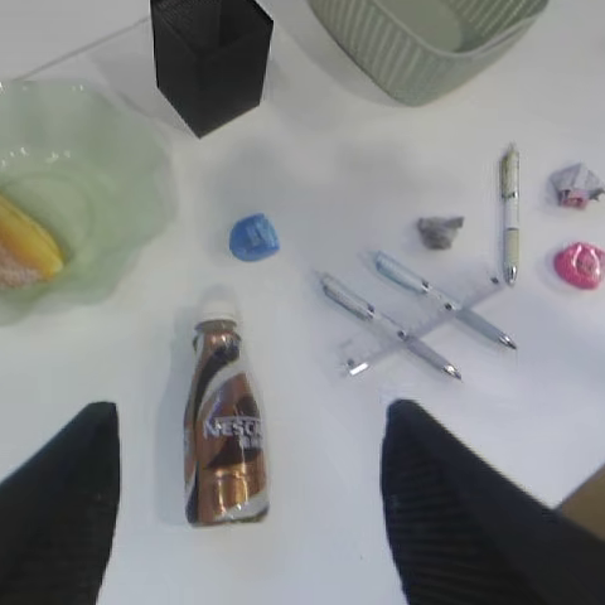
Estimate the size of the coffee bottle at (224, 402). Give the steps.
Actual size ≈ 15.8 cm
Edges: (222, 301), (227, 522)
Size in pixels = √((227 - 222)² + (522 - 301)²) = 221 px
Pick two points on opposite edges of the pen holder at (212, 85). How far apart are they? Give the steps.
Actual size ≈ 9.6 cm
Edges: (156, 68), (265, 68)
Size in pixels = 265 - 156 = 109 px
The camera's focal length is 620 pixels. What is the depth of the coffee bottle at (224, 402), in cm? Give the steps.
Distance from the camera = focal length × actual size / size in pixels = 620 × 15.8 / 221 = 44.3 cm
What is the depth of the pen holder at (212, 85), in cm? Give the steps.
Distance from the camera = focal length × actual size / size in pixels = 620 × 9.6 / 109 = 54.6 cm
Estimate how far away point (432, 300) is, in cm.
52.6
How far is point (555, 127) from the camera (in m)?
0.609
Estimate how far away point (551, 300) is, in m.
0.543
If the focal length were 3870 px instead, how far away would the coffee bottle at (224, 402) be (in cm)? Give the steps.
Distance from the camera = focal length × actual size / size in pixels = 3870 × 15.8 / 221 = 276.7 cm
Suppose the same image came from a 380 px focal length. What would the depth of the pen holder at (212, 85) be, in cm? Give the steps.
Distance from the camera = focal length × actual size / size in pixels = 380 × 9.6 / 109 = 33.5 cm
